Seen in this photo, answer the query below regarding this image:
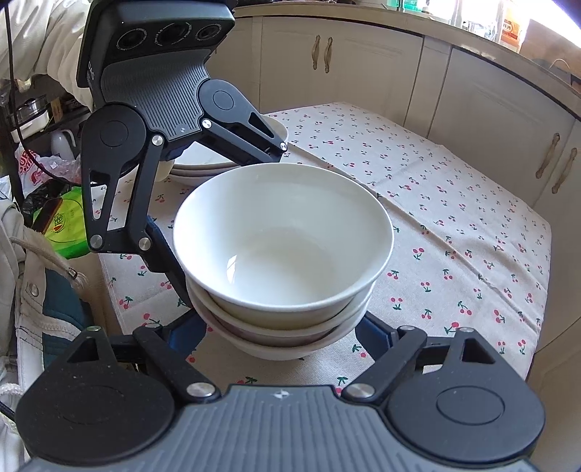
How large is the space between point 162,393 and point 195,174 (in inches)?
10.02

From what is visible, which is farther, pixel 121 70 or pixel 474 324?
pixel 474 324

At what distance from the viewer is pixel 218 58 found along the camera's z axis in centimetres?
126.6

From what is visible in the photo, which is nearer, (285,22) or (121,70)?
(121,70)

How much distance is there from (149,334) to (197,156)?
0.300 meters

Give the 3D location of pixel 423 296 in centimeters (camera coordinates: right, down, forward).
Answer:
(12.3, 4.1, 20.8)

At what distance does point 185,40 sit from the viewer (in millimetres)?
126

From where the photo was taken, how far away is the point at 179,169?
266 millimetres

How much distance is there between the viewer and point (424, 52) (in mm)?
521

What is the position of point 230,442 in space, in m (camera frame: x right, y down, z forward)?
(-0.009, 0.035, 0.038)

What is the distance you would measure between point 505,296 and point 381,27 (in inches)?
31.49

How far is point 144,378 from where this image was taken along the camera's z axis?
5.5cm

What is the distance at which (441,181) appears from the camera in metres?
0.351

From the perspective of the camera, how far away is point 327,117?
490mm

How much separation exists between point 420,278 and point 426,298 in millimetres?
22

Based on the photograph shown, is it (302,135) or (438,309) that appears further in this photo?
(302,135)

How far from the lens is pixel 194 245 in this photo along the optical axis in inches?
5.27
